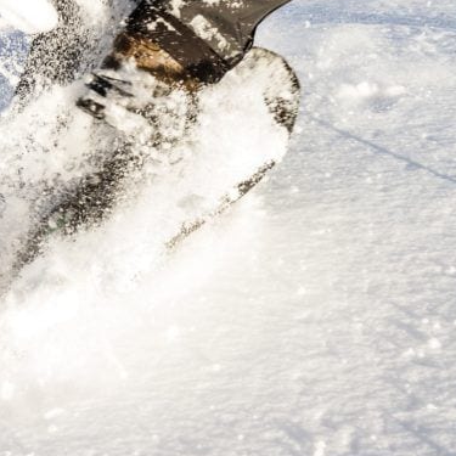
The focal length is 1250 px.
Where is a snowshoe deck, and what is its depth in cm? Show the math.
Pixel: (190, 168)
Opposite edges: (16, 272), (299, 90)
Span in pixels = √((299 − 16)² + (272 − 90)²) = 336 px
True span ≈ 48.9 cm
Distance from the camera = focal length × true span / span in pixels = 1250 × 48.9 / 336 = 181.9 cm
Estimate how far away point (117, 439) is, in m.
1.434
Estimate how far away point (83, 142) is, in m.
1.757
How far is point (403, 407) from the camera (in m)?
1.437
